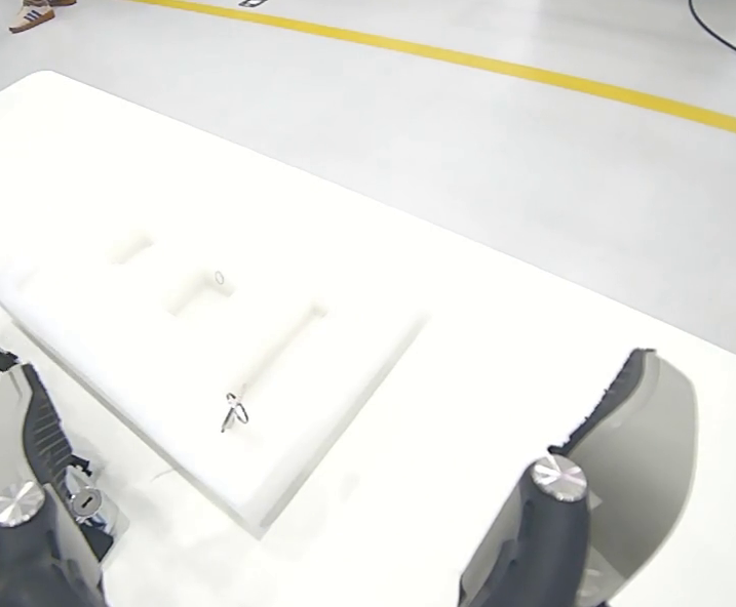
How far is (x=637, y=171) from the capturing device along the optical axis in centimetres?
148.9

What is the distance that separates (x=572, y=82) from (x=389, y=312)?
71.09 inches

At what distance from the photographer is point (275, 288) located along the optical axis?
14.48 inches

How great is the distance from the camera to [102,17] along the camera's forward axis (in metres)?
2.603

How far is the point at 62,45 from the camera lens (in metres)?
2.395

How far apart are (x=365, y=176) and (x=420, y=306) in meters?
1.233

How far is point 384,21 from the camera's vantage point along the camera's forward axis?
226.6 cm

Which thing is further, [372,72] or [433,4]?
[433,4]

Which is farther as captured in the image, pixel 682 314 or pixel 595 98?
pixel 595 98

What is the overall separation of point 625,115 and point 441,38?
830mm

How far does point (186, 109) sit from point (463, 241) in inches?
70.32

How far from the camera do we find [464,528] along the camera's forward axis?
285 millimetres

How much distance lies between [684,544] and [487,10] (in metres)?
2.457

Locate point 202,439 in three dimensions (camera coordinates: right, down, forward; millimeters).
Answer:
(-103, 83, 287)

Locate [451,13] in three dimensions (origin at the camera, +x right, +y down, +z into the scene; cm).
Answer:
(35.1, -127.1, 226.4)

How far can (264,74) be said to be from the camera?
6.593ft

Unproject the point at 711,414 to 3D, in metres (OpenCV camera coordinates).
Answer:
(0.217, 0.071, 0.326)

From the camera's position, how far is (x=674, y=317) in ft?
3.783

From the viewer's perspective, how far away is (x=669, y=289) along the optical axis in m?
1.206

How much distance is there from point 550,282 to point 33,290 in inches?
16.45

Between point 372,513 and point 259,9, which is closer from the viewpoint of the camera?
point 372,513

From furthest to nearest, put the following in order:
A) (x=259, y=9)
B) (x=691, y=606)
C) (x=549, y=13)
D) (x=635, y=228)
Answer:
(x=259, y=9) > (x=549, y=13) > (x=635, y=228) > (x=691, y=606)

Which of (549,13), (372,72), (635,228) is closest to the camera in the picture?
(635,228)
